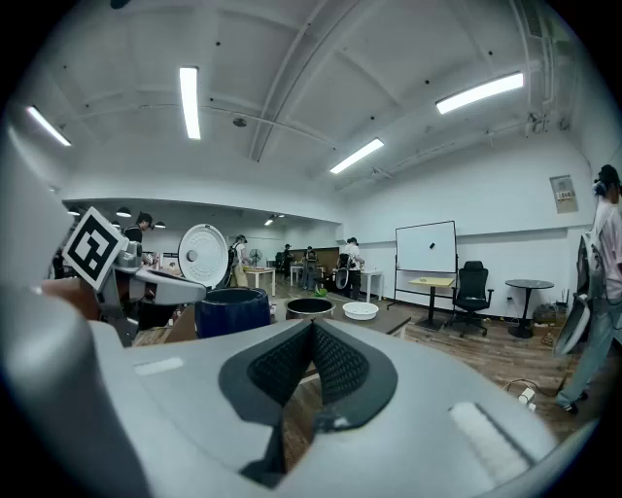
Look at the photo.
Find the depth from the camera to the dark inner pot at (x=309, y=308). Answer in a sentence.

It's about 2.4ft away.

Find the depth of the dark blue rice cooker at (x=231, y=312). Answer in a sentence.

It's about 1.3ft away.

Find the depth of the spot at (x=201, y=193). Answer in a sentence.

It's about 8.3ft away.

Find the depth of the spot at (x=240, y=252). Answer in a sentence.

It's about 9.6ft away.

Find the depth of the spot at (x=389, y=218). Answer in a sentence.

It's about 10.4ft away.

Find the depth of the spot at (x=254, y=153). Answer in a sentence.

It's about 9.4ft away.

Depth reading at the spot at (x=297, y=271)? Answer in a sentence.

Its depth is about 18.0ft.

